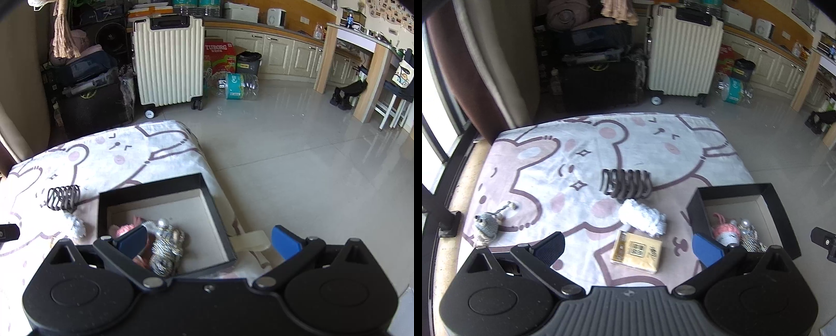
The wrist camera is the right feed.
Depth of the yellow packet at (638, 251) from the viewer? I need it in metres. Answer in JSON. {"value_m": 0.295}
Taking depth into account, what's the distance between the grey knitted toy at (486, 225) and the white fluffy roll at (643, 216)? I need it in metres. Answer in JSON. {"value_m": 0.300}
the yellow packet at (638, 251), width
I need it in metres. Answer in JSON. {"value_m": 0.076}
